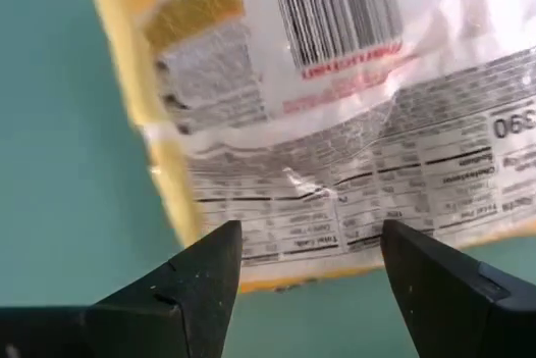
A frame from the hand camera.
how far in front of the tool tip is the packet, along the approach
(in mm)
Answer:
19 mm
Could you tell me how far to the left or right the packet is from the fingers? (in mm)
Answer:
Right: 5 mm
